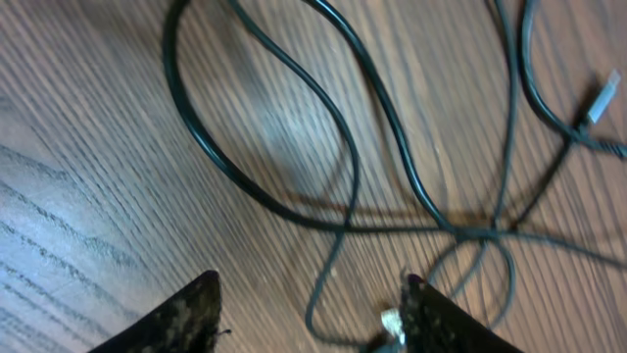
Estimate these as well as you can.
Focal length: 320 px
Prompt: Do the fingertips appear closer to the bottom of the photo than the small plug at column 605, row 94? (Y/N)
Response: Y.

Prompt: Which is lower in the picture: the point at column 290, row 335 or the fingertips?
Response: The point at column 290, row 335.

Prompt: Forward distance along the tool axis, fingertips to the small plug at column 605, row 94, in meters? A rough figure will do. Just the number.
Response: 0.12

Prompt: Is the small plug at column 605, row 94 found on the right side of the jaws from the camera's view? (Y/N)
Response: Y.

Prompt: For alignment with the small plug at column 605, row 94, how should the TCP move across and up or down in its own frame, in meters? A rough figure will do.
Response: 0.18 right, 0.03 up

